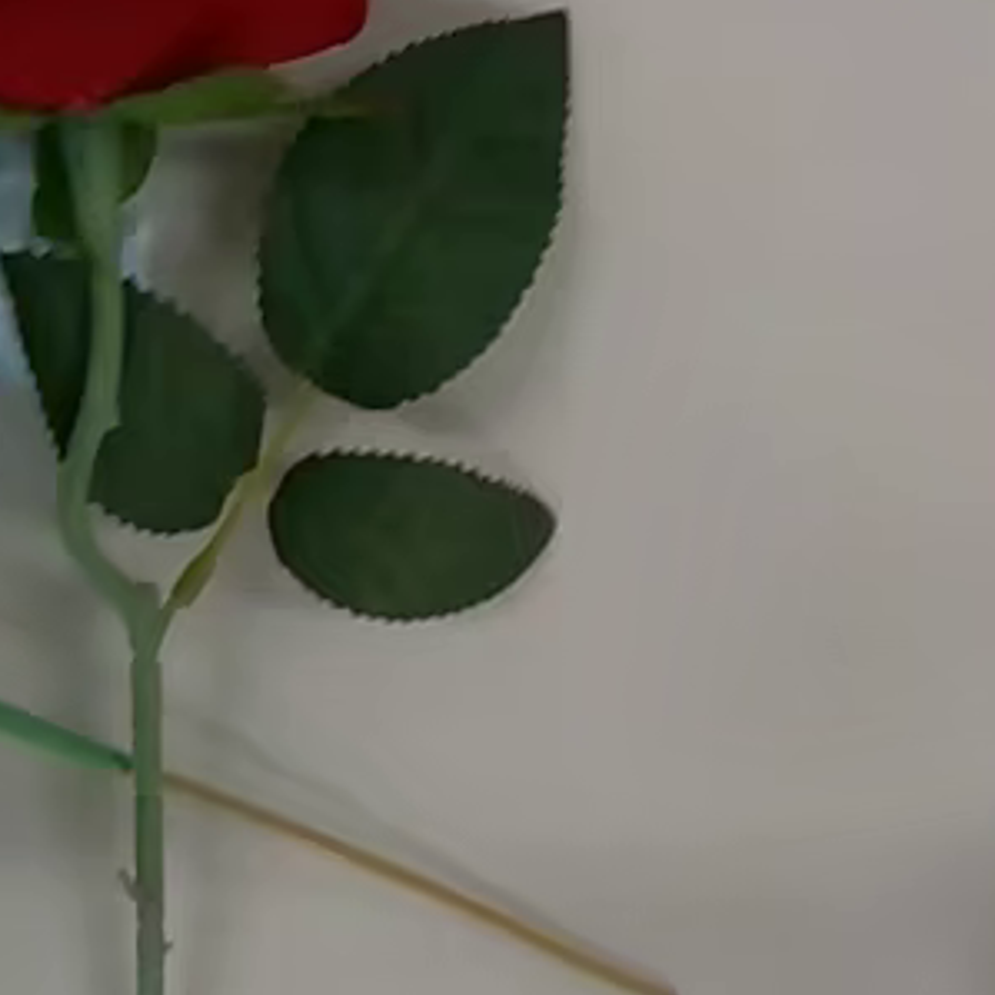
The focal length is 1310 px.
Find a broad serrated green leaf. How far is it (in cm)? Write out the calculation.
Location: (410, 241)
Endpoints: (398, 405), (423, 44)
Apparent span = sqrt((423 - 398)**2 + (405 - 44)**2) = 362 px
True span ~ 5.7 cm
Distance = focal length * true span / apparent span = 1310 * 5.7 / 362 = 20.6 cm
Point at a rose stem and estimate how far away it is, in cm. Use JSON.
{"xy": [91, 158], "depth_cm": 18.0}
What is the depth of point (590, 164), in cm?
22.3
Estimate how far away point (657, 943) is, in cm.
28.3
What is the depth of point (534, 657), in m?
0.256
